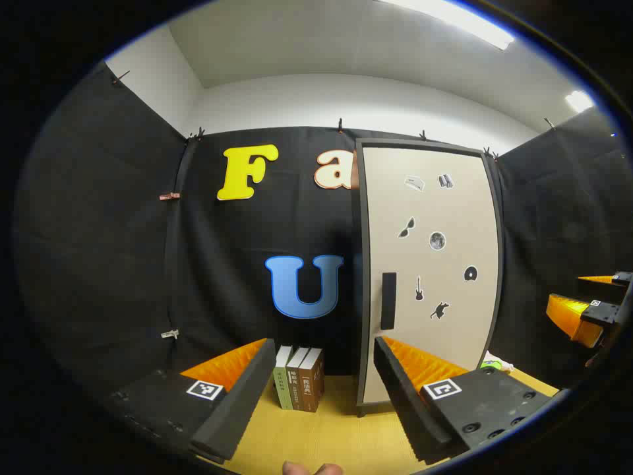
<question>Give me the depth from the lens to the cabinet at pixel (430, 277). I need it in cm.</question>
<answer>42.8 centimetres from the camera.</answer>
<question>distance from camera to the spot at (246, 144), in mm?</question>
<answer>The camera is 946 millimetres from the spot at (246, 144).</answer>
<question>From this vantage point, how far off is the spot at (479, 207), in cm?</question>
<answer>42.4 centimetres.</answer>
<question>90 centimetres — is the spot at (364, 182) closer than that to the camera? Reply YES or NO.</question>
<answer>YES</answer>
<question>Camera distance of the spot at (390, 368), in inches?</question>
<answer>3.9 inches from the camera.</answer>
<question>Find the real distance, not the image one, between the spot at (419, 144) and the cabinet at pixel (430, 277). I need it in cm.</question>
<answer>I get 38.8 centimetres.</answer>
